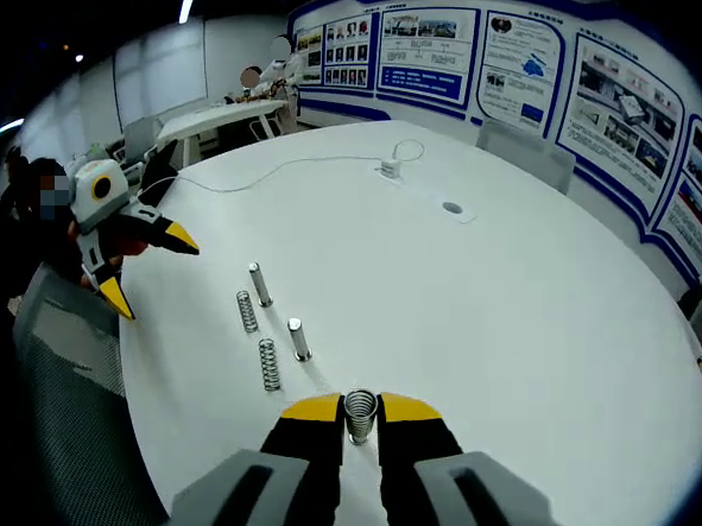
Query: Which one's nearer, the spot at 551,336 or the spot at 171,253?
Result: The spot at 551,336.
Query: What's the camera's distance to the spot at 535,382?
Result: Approximately 199 mm.
Query: Q: distance between the spot at 329,258 and the spot at 333,308?
Result: Approximately 83 mm.
